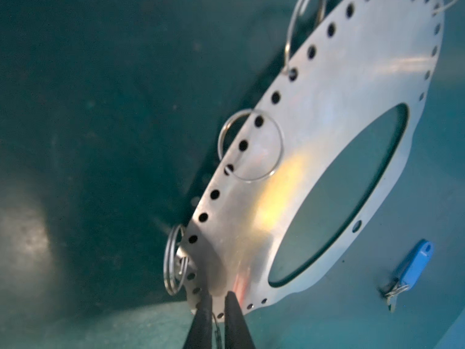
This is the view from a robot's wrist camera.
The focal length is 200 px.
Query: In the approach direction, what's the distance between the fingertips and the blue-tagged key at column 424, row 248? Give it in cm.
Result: I'd say 8.1 cm.
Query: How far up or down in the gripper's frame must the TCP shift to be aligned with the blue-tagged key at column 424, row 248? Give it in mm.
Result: The gripper's vertical error to the blue-tagged key at column 424, row 248, expressed in its own frame, is 44 mm down.
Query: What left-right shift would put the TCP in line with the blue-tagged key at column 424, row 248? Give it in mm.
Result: Roughly 193 mm to the right for the blue-tagged key at column 424, row 248.
